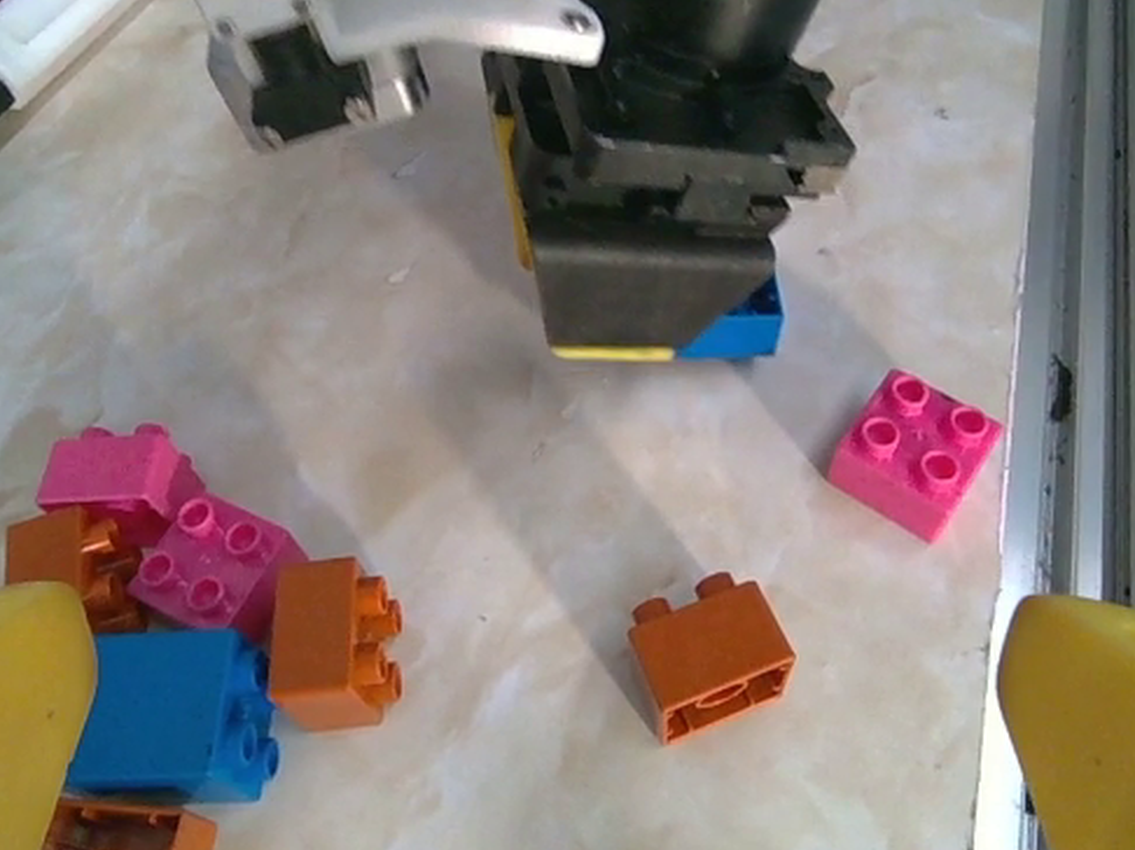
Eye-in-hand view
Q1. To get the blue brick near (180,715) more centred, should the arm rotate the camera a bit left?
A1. Yes.

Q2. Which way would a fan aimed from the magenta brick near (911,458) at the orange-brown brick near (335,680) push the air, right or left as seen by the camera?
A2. Left.

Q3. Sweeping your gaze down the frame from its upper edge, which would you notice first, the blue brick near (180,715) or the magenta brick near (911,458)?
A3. The magenta brick.

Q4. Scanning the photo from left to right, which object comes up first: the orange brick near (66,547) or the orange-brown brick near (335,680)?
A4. The orange brick.

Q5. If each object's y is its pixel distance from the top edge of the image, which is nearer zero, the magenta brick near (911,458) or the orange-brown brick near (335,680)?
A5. The magenta brick.

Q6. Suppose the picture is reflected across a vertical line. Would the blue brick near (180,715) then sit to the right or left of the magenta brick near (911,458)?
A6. Right.

